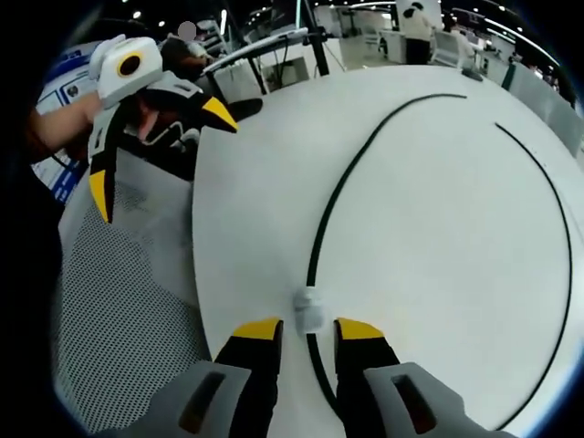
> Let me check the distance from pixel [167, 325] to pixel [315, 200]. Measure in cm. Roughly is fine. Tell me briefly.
The real-world distance between pixel [167, 325] and pixel [315, 200] is approximately 21 cm.
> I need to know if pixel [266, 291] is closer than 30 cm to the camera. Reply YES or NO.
YES
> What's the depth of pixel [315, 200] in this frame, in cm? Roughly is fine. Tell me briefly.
From the viewpoint of this photo, pixel [315, 200] is 19 cm away.
